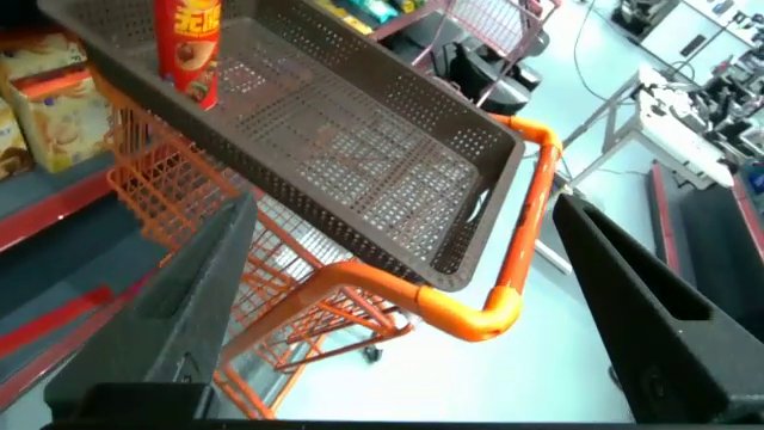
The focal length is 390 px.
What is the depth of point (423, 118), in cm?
62.9
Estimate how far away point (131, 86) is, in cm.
44.2
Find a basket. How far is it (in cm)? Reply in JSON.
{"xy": [349, 135], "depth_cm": 58.1}
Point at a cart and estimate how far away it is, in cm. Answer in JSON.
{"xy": [336, 275], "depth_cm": 38.5}
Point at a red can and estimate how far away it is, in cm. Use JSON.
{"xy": [189, 67], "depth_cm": 45.1}
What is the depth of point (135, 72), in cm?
41.2
